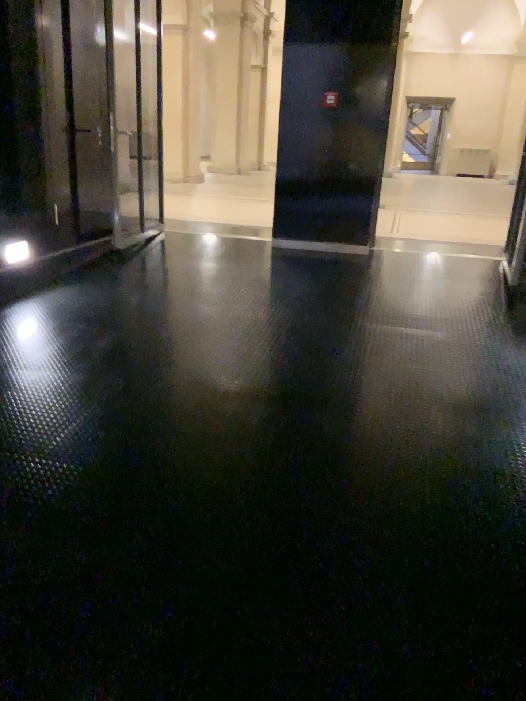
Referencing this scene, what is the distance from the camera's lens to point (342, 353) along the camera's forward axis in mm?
3652

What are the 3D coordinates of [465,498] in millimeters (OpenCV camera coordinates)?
(821, 627, 2350)

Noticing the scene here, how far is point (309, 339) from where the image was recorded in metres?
3.84

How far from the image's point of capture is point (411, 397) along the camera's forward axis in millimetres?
3148

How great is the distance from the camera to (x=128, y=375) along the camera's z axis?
326 cm

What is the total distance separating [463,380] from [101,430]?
80.2 inches

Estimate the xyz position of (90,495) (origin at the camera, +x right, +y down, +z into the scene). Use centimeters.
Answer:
(-67, 60, 229)

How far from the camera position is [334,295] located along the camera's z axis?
4.70 meters

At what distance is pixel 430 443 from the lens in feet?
8.97

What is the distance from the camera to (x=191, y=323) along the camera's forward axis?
13.3 feet

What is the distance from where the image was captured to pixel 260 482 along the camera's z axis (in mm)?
2416

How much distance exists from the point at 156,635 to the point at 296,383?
68.8 inches

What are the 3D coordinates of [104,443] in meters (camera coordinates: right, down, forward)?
(-0.71, 0.45, 2.62)

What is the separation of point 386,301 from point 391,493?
2.53 meters

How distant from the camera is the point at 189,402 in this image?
9.92 feet
